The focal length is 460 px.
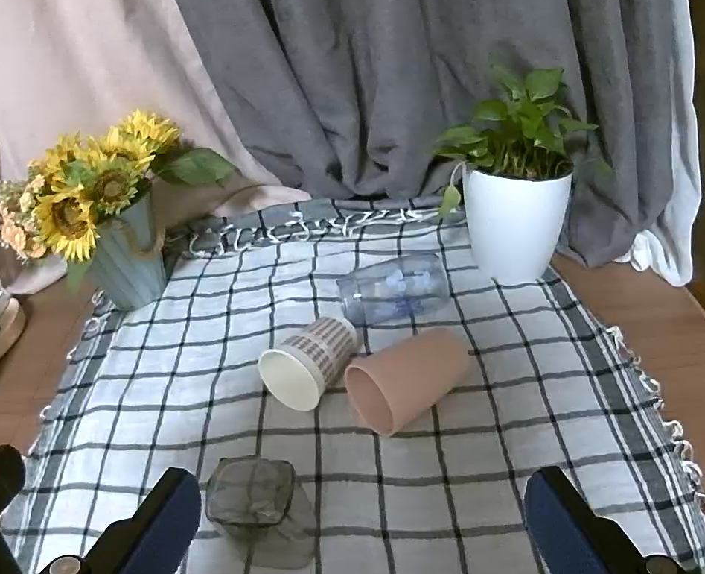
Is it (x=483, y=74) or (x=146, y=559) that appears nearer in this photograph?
(x=146, y=559)

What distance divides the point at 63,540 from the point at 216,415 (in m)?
0.21

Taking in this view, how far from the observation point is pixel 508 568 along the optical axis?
28.8cm

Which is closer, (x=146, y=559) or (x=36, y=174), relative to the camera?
(x=146, y=559)

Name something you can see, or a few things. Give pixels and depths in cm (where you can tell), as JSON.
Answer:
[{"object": "white paper cup", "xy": [307, 361], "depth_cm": 41.8}, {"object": "smoky grey glass", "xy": [263, 511]}, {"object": "pink cup", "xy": [408, 380], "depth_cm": 38.9}, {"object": "clear blue-printed cup", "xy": [393, 298]}]

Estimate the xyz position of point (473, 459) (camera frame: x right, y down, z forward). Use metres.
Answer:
(0.109, 0.152, 0.377)

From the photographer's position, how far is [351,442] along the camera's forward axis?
408mm

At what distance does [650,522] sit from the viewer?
0.29 m

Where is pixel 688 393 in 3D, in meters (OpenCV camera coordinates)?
(0.373, 0.104, 0.395)

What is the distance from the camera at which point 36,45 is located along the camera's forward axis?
1.677 ft

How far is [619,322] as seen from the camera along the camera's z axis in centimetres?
50.0

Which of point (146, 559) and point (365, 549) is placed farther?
point (365, 549)

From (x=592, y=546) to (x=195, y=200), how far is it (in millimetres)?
752

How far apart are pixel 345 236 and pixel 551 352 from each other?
365 millimetres

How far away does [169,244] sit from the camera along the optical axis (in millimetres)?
721

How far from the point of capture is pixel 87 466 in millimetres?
404

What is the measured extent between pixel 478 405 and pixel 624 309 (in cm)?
26.6

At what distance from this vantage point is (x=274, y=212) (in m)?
0.73
